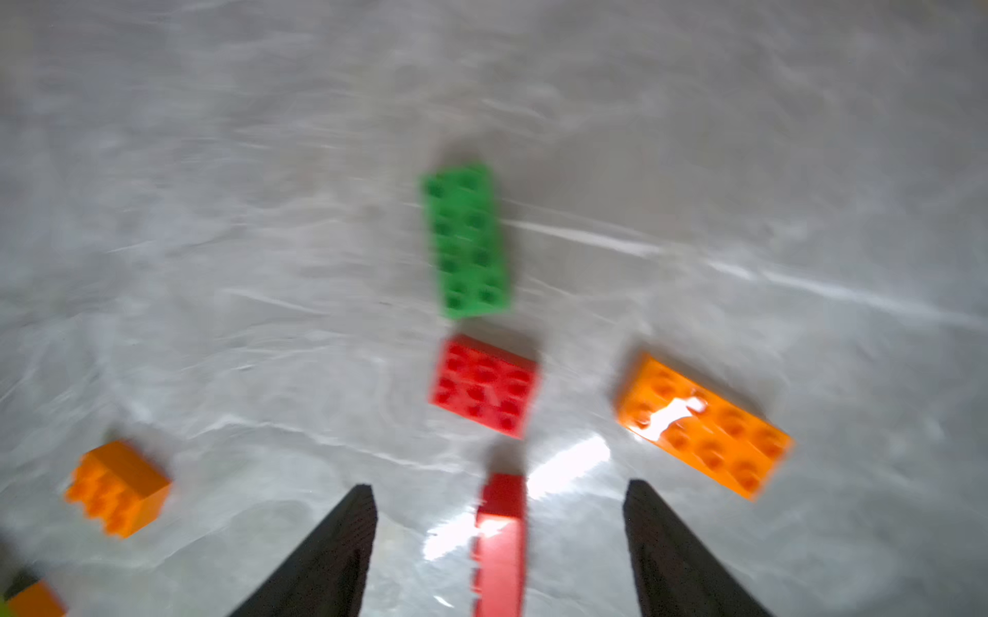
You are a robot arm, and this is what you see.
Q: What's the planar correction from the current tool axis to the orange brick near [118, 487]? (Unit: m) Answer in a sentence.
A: To line the gripper up with the orange brick near [118, 487] in its own frame, it should move 0.235 metres left and 0.103 metres down.
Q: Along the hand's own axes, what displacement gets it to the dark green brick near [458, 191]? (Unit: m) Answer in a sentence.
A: The TCP reaches the dark green brick near [458, 191] after a tool-frame translation of 0.017 metres left, 0.061 metres up and 0.100 metres forward.
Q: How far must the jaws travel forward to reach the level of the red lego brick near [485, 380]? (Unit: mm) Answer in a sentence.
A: Moving straight along its axis, the tool tip reaches the level of the red lego brick near [485, 380] after 71 millimetres.
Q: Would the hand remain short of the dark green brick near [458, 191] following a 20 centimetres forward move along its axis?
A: no
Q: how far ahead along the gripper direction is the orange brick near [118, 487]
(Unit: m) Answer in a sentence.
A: The fingertips would come level with the orange brick near [118, 487] after a forward move of 0.083 metres.
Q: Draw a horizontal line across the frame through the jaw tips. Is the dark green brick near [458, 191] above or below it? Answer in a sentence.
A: In the frame, the dark green brick near [458, 191] is above the jaw tips.
